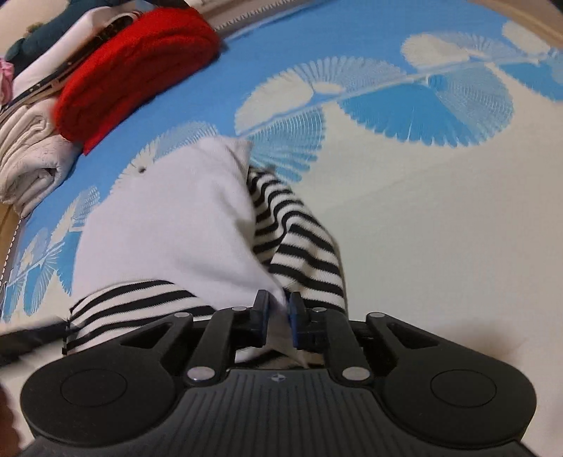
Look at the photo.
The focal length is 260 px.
The spot at (x=487, y=118) is at a depth of 19.2 cm.
The spot at (x=442, y=174) is at a depth of 18.9 cm.
The spot at (x=392, y=220) is at a depth of 18.9 cm.
The spot at (x=138, y=389) is at a depth of 4.6 cm.
